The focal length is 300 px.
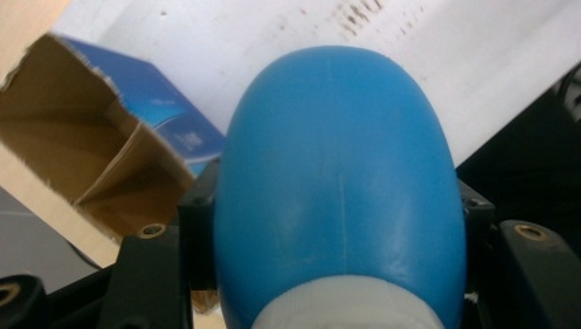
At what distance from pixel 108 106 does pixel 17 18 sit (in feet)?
0.525

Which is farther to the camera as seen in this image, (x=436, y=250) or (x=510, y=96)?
(x=510, y=96)

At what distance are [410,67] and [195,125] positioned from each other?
10.82 inches

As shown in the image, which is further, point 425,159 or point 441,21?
point 441,21

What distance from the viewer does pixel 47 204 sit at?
17.57 inches

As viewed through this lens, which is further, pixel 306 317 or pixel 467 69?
pixel 467 69

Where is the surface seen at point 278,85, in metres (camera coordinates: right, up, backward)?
(-0.003, 0.022, -0.082)

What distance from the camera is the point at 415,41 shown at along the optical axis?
0.370 m

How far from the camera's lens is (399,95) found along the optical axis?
79 millimetres

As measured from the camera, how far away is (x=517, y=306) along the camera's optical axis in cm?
6.0

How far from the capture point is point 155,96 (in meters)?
0.298

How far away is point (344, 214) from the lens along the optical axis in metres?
0.064

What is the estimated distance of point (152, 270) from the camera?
61 mm

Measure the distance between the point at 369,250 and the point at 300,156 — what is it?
0.025m

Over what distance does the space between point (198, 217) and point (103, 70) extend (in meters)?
0.230

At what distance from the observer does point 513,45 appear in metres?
0.368

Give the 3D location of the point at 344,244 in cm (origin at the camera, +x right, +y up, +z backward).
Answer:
(1.1, -1.6, -6.1)

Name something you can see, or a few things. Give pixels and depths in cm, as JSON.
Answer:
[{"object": "bottle", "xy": [339, 178], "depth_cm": 6.6}]
